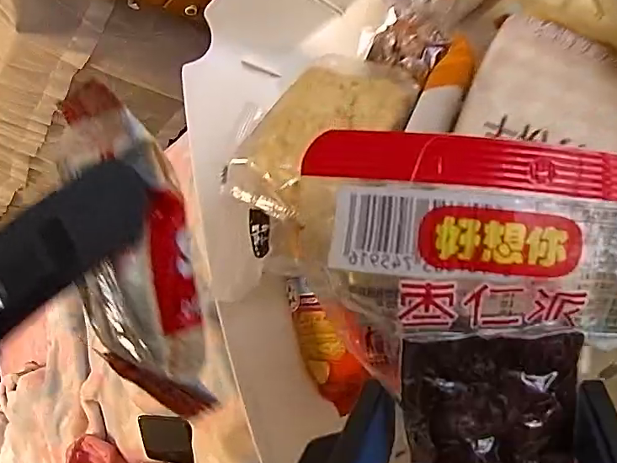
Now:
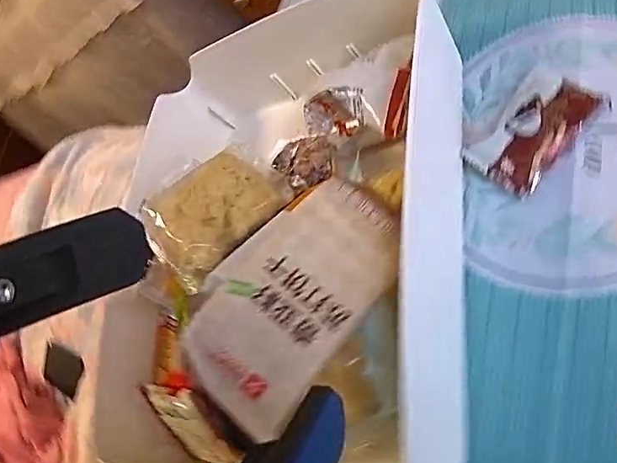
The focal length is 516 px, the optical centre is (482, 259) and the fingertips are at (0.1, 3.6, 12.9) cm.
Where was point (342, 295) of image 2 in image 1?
[595, 141]
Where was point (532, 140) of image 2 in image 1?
out of view
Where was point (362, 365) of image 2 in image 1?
out of view
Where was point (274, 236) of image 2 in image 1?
[475, 97]
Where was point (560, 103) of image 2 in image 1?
out of view
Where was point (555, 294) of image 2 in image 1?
out of view
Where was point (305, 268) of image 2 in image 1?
[537, 122]
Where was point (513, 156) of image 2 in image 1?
out of view
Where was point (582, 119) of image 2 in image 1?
out of view
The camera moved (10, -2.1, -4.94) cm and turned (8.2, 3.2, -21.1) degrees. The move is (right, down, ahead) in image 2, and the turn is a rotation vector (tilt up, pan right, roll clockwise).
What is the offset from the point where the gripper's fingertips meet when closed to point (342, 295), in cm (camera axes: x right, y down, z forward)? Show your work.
Match in image 1: (595, 141)
Lens distortion: small
Without the rotation = (595, 141) rotated by (-8.2, -3.2, 21.1) degrees = (585, 258)
Disparity in x = 585 - 342 = 243 px
Pixels from centre = 585 - 482 = 103 px
Depth = (focal length * move right - pixels from centre * move ahead) / disparity = (516 * 10 - 103 * (-4.94)) / 243 = (5160 - (-508.82)) / 243 = 5668.82 / 243 = 23.3 cm
Right of the camera ≈ -6.5 cm
Down from the camera ≈ 1.7 cm
Offset = (right, down, depth) - fingertips = (-6.5, 1.7, 23.3) - (0.1, 3.6, 12.9) = (-6.6, -1.9, 10.4) cm
If I closed now, would that point be between the fingertips? no
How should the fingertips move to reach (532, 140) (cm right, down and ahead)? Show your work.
Match in image 1: out of view, so can't triangulate
Depth by eye ≈ 30.4 cm
Right of the camera ≈ 3.0 cm
Down from the camera ≈ -7.2 cm
Offset = (right, down, depth) - fingertips = (3.0, -7.2, 30.4) - (0.1, 3.6, 12.9) = (2.9, -10.8, 17.5) cm
If I closed now, would that point be between the fingertips? no
